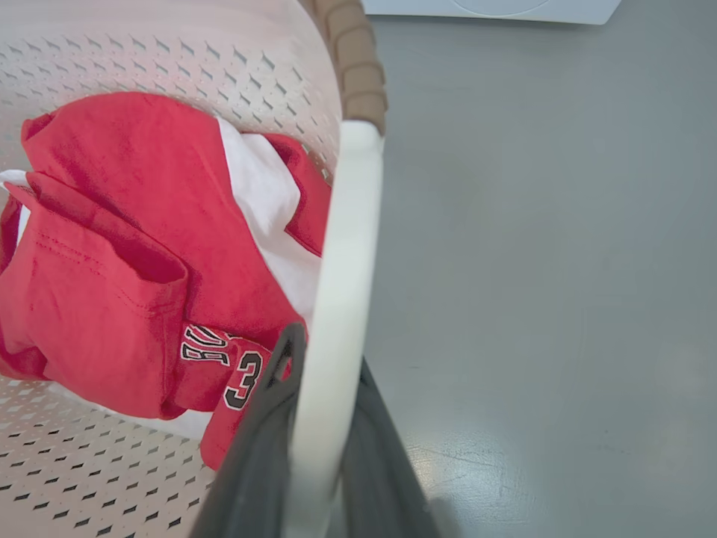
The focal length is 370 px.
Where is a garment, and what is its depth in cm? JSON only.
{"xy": [143, 311], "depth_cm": 16.3}
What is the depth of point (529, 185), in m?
0.207
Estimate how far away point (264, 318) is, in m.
0.172
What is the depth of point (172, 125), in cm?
17.1
